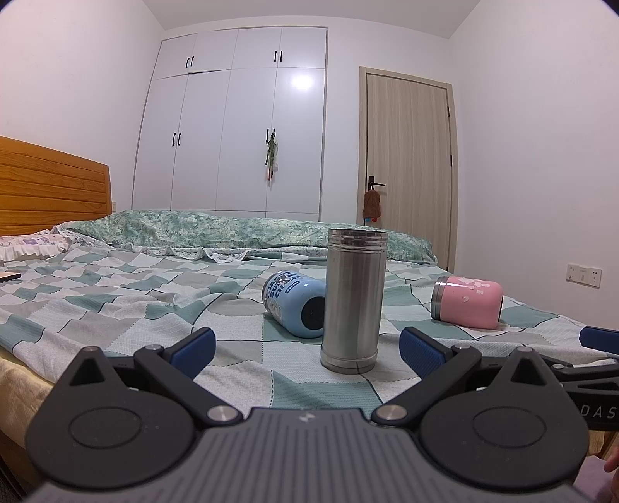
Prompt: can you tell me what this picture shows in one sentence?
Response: a black gripper with blue tips reaches over a bed with a patterned sheet, where a metal cylinder stands between a blue and a pink one lying on their sides, with white cupboards and a door behind.

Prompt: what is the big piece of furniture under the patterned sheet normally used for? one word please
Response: sleeping

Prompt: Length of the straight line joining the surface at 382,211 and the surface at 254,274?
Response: Looks like 167.7 cm.

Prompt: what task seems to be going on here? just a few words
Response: picking up cups or canisters

